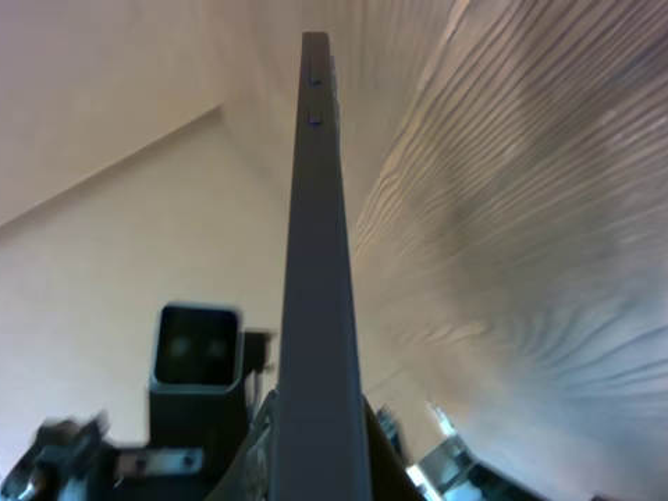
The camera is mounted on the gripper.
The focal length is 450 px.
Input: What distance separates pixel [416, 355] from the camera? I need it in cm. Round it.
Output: 72
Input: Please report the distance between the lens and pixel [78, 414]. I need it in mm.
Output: 800
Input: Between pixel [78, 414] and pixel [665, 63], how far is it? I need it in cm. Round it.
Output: 93
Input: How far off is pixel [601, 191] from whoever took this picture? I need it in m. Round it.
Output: 0.21
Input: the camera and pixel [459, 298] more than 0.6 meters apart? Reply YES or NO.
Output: NO.
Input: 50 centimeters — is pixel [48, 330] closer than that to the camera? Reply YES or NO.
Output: NO.
